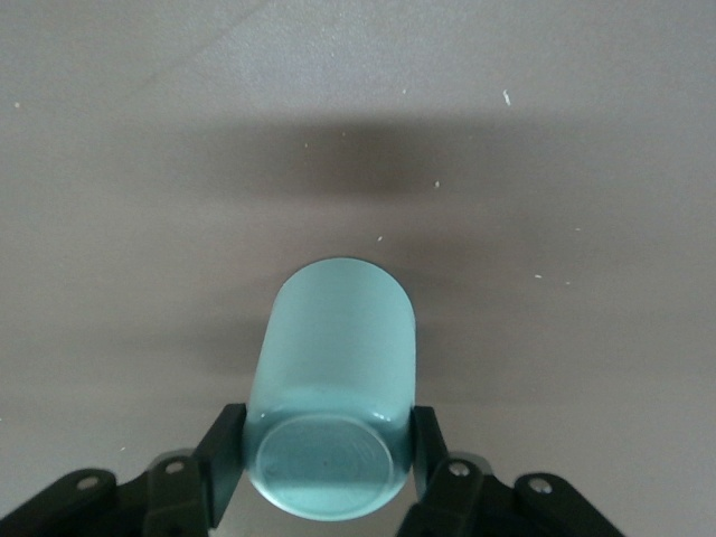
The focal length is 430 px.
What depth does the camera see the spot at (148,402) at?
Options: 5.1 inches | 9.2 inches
9.2 inches
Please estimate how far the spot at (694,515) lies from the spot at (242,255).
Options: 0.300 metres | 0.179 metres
0.300 metres
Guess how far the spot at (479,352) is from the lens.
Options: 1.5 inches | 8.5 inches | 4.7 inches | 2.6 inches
8.5 inches
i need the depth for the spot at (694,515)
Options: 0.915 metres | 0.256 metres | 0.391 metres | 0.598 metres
0.256 metres
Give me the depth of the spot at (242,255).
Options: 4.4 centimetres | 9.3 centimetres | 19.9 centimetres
19.9 centimetres
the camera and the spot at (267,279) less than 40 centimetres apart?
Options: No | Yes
Yes
